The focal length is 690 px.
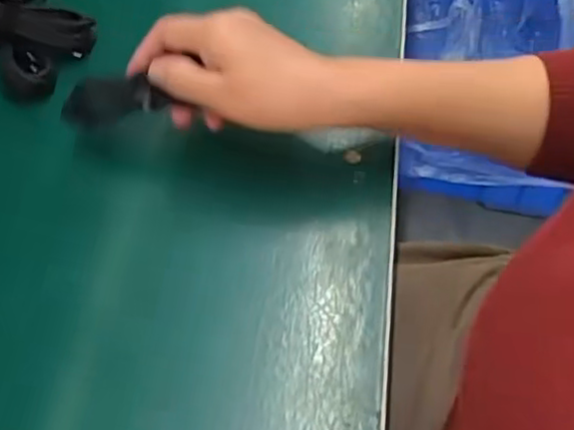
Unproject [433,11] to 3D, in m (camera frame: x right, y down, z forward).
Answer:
(0.332, -0.464, 1.527)

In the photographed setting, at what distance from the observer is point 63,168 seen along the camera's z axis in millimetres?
488

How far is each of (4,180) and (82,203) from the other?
0.055m

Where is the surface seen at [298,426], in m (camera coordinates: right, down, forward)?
(0.006, 0.109, 0.383)

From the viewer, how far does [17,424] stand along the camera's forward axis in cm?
48.2

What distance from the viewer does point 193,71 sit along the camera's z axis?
39.1 centimetres

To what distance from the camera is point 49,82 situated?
487 millimetres

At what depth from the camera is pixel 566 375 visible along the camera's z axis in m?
0.239

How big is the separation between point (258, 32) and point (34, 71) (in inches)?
7.23

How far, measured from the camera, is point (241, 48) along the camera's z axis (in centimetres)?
39.1

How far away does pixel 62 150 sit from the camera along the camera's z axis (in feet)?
1.589

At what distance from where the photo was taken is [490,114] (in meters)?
0.412

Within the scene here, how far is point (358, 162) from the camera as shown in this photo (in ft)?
1.520

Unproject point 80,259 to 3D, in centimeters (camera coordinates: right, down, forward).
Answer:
(-14.7, 3.0, 50.2)
